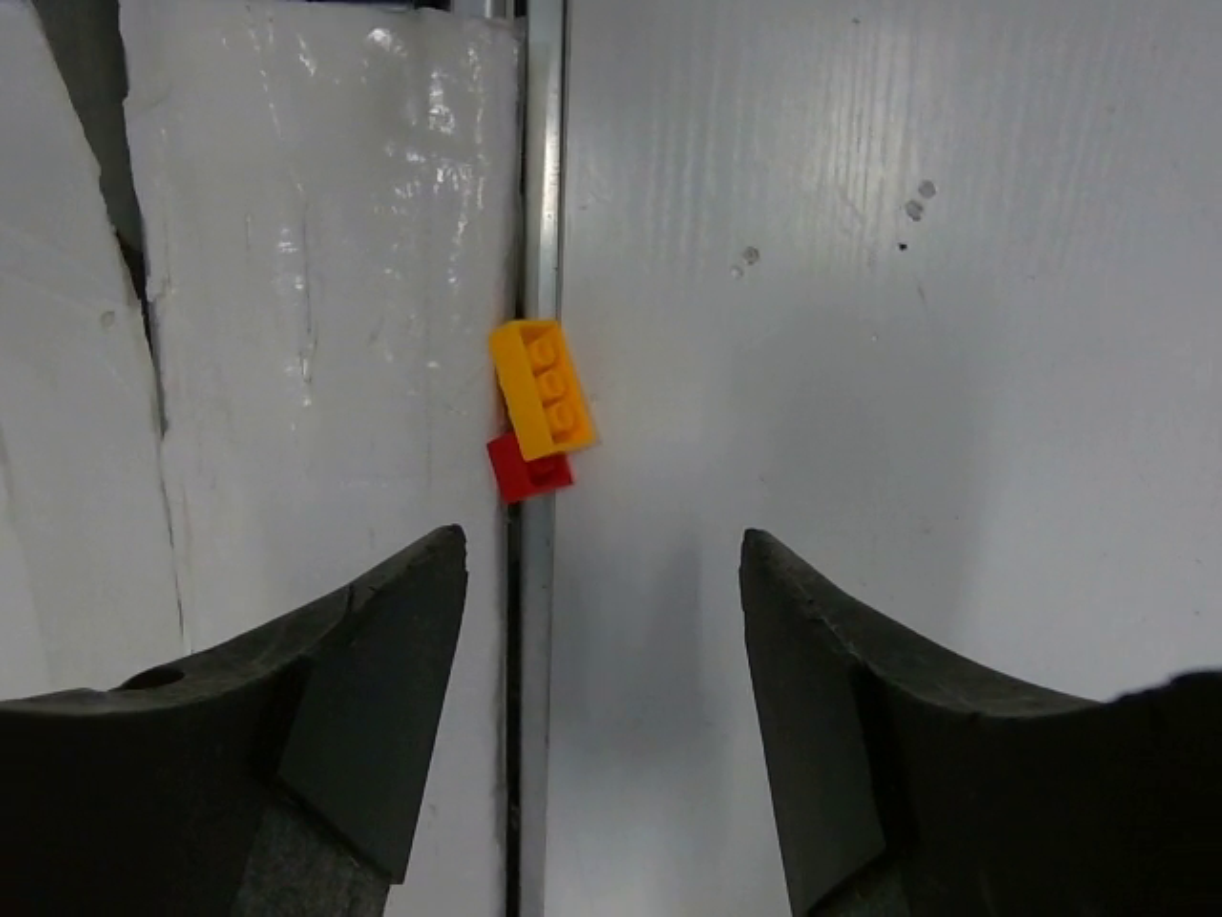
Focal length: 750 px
What's the overall length of the orange-yellow brick at <537, 377>?
0.033 m

gripper aperture needed for the orange-yellow brick at <537, 377>?
0.018 m

